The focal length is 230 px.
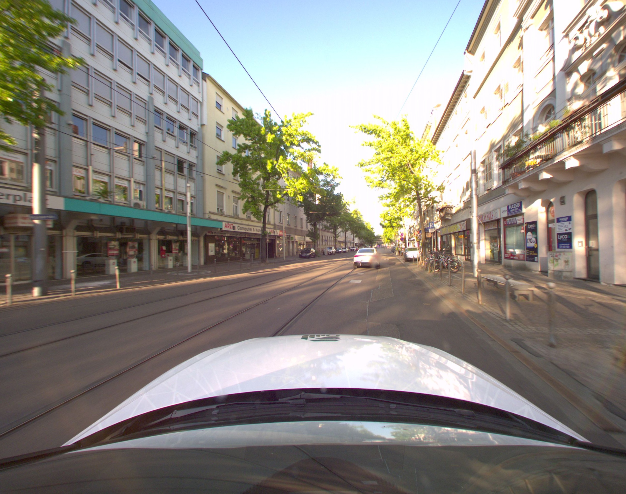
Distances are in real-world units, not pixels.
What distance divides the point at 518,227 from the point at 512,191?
7.97 feet

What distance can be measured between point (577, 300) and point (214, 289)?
11.0 meters

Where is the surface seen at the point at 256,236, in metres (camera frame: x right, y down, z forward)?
(-7.87, -1.22, 30.20)

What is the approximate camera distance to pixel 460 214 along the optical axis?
22023 mm

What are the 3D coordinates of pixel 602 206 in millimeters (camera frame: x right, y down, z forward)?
(9392, -1262, 7720)

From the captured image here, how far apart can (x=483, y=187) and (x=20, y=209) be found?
2767cm

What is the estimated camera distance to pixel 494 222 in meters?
16.3

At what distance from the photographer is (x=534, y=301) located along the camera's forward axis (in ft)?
20.1

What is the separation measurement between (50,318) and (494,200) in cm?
2103

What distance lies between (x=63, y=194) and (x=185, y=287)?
950 centimetres

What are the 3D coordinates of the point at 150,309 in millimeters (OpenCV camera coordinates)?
(-4285, 1619, 6007)

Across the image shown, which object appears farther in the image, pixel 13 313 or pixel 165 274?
pixel 165 274

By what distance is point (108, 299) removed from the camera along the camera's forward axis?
24.6 ft

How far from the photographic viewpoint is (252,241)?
33.0 m

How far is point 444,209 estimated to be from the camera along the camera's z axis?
25947 millimetres

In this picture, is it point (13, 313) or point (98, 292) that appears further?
point (98, 292)

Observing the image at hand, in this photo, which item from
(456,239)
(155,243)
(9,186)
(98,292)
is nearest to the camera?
(98,292)

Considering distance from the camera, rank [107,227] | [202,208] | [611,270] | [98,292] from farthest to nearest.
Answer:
[202,208], [107,227], [98,292], [611,270]

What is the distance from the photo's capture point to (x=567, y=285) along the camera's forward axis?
8.16 m

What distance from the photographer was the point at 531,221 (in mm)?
11677

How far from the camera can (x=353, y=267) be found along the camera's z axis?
1658 centimetres

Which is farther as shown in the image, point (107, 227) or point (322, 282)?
point (107, 227)

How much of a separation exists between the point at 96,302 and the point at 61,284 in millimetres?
5907
